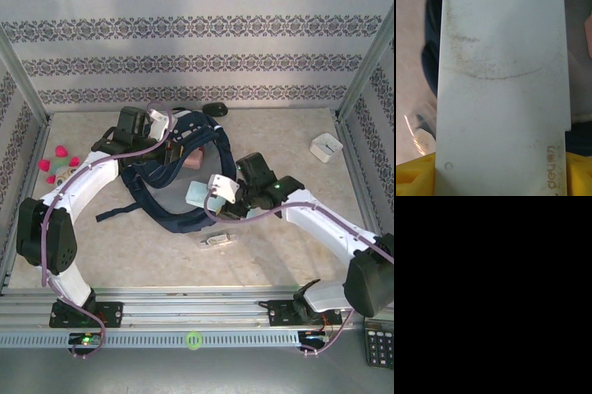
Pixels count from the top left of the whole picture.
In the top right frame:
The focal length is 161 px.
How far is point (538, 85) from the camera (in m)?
0.073
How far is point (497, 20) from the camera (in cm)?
7.6
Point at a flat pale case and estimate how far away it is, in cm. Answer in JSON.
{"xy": [503, 102], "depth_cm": 7.2}
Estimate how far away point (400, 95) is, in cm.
21.5
